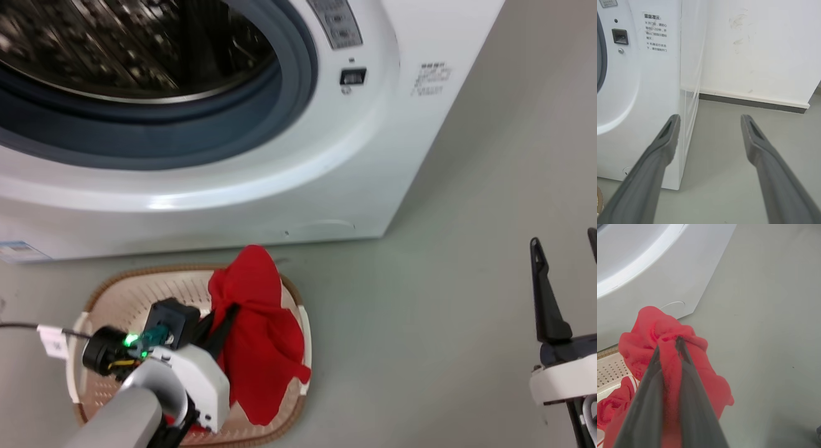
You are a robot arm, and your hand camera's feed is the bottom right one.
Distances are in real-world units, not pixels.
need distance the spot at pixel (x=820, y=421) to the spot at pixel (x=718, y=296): 19.9 inches.
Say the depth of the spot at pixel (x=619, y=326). 12.6 inches.
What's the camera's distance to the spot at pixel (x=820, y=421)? 20.5 inches.
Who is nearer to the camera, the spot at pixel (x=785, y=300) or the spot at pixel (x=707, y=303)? The spot at pixel (x=707, y=303).
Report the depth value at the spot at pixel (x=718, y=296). 23.9 inches.
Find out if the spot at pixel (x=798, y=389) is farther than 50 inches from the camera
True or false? False.
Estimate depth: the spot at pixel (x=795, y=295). 29.2 inches.
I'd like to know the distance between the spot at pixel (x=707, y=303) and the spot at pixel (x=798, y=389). 15.7 inches.
